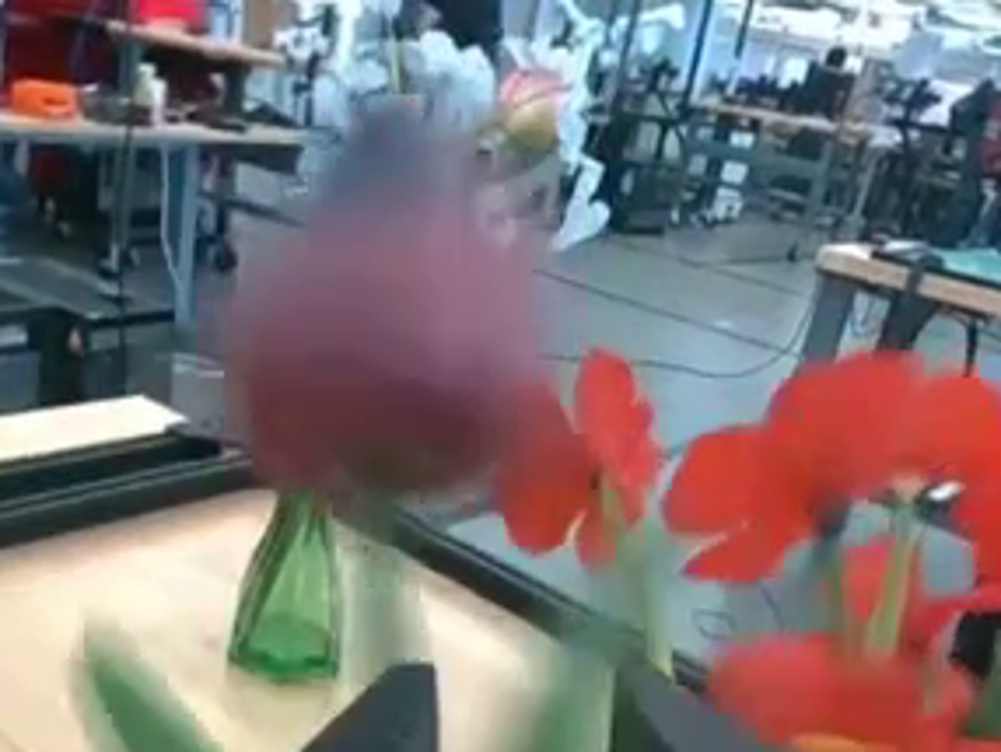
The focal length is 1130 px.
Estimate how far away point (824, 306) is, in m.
2.824
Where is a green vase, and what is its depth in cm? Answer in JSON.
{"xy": [285, 645], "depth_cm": 57.0}
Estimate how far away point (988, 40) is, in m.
3.804
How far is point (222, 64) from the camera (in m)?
4.049
